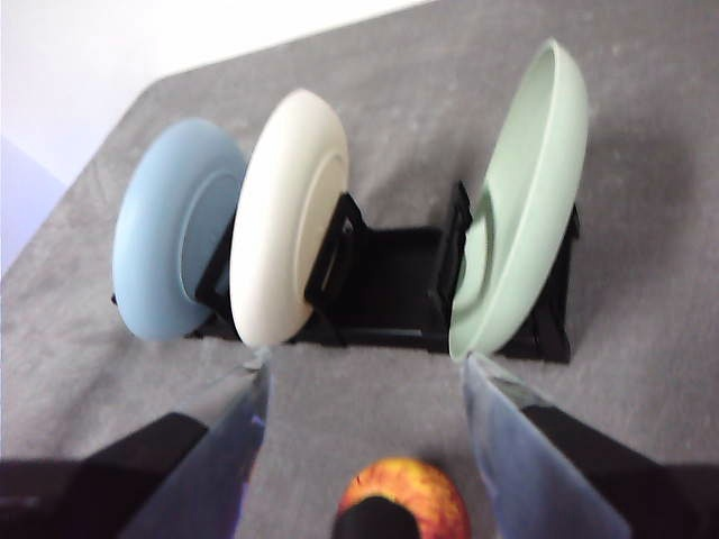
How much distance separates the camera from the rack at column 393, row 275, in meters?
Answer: The camera is 0.45 m from the rack at column 393, row 275.
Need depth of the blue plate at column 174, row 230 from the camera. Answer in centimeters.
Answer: It's roughly 39 cm from the lens.
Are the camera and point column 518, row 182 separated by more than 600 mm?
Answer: No
